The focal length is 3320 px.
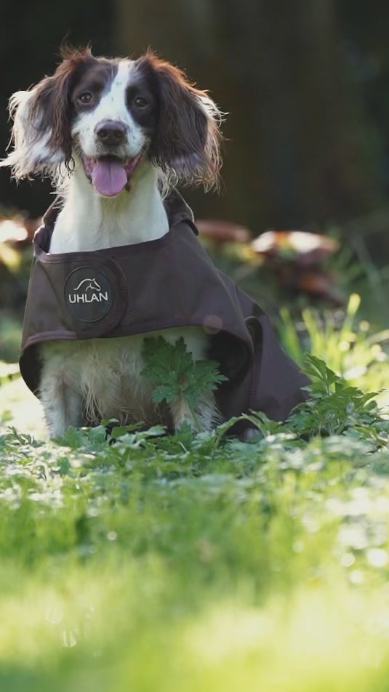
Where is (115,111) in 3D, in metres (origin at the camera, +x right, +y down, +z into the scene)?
(-0.25, -0.74, 10.40)

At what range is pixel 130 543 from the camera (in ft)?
26.4

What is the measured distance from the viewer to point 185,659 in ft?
19.4

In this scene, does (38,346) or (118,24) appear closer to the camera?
(38,346)

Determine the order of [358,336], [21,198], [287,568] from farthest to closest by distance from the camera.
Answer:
[21,198] → [358,336] → [287,568]

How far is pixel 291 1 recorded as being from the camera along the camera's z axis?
77.4 ft

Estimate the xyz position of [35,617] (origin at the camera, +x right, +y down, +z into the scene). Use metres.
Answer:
(-0.32, 0.55, 6.75)

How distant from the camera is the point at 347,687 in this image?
5702 mm

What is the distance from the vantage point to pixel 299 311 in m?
17.5

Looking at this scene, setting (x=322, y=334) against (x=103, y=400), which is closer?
(x=103, y=400)

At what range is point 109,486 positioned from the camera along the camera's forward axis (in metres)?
8.94

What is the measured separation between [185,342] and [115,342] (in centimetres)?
22

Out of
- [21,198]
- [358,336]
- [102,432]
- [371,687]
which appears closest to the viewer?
[371,687]

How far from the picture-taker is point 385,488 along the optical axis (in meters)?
7.73

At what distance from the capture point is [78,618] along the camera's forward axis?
22.0 feet

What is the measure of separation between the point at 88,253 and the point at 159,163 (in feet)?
1.73

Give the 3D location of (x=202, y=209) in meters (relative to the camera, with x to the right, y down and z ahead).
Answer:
(0.06, -0.99, 24.19)

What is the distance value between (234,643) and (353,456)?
2878 millimetres

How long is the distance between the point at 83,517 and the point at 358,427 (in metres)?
1.96

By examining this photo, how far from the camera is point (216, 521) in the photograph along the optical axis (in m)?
8.10

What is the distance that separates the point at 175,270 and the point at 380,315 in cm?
909

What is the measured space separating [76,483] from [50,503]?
1.25 ft

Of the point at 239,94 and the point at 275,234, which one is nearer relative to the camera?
the point at 275,234
